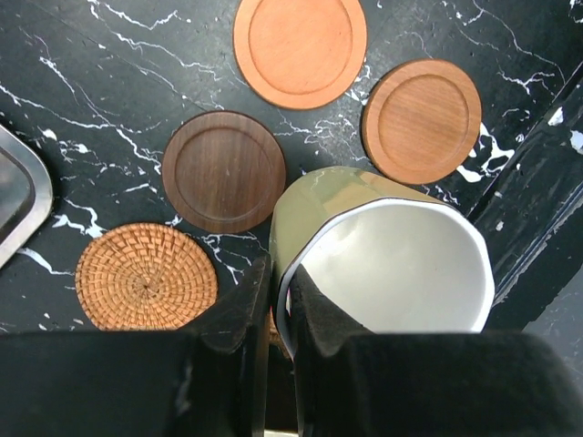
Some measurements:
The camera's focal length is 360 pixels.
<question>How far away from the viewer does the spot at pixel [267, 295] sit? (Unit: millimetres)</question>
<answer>106 millimetres.</answer>
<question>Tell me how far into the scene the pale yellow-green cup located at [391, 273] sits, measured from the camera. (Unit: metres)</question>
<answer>0.177 metres.</answer>
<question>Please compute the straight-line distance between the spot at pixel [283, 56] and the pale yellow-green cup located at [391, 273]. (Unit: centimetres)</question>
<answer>15.7 centimetres.</answer>
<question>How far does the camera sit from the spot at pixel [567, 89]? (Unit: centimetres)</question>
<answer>27.2 centimetres.</answer>
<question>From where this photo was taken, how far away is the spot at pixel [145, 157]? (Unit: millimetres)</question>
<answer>253 millimetres.</answer>
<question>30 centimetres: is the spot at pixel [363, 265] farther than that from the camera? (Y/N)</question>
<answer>N.</answer>
